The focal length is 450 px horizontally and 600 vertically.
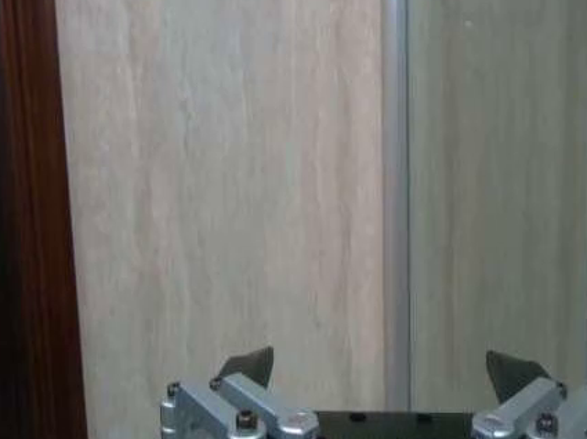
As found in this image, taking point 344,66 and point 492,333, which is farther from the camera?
point 344,66

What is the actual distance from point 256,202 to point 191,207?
0.096m

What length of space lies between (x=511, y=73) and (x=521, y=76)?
17mm

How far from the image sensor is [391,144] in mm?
779

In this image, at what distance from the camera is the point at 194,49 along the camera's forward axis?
0.660 metres

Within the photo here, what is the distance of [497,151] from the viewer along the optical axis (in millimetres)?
596

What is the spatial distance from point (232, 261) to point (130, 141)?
0.616ft

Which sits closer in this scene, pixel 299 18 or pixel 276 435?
pixel 276 435

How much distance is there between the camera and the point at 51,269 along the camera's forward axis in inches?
23.53

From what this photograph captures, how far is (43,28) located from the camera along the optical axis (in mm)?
577

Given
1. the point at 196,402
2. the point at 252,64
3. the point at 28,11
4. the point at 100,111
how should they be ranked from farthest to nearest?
the point at 252,64 > the point at 100,111 > the point at 28,11 > the point at 196,402

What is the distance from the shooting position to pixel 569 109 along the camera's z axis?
492 millimetres

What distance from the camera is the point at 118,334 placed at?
648mm

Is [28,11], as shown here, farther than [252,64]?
No

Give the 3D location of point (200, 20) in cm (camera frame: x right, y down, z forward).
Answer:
(-12.7, -21.2, 66.1)

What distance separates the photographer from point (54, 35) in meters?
0.580

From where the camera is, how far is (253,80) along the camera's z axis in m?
0.694

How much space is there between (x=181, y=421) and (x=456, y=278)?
59.6 centimetres

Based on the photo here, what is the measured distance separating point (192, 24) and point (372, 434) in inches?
23.77

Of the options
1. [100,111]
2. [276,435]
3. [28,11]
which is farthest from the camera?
[100,111]

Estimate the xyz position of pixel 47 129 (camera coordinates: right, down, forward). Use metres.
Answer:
(-0.288, -0.082, 0.585)

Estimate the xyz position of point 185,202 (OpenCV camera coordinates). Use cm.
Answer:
(-14.8, -1.9, 66.9)

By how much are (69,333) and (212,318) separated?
0.179 meters
